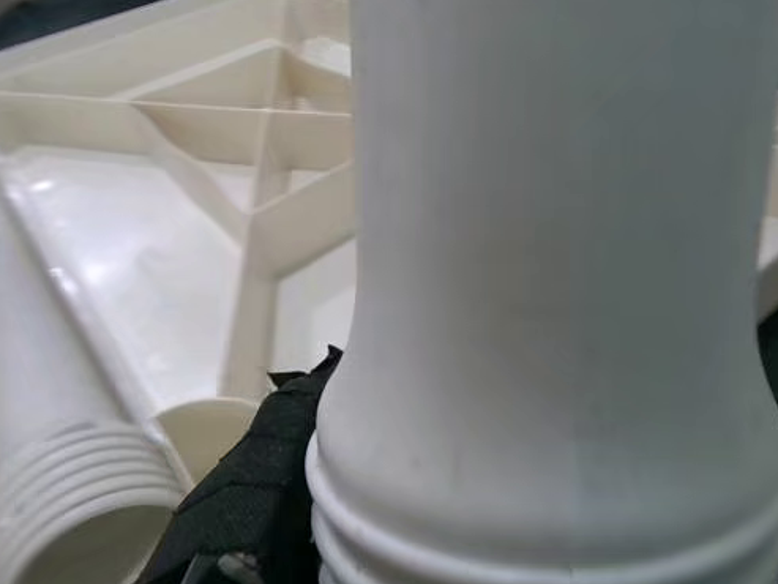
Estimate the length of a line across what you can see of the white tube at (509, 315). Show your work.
Actual span ≈ 3.7 cm
Edges: (355, 315), (753, 315)
Span in pixels = 753 - 355 = 398 px
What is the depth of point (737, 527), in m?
0.058
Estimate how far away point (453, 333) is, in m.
0.055
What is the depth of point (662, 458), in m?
0.056
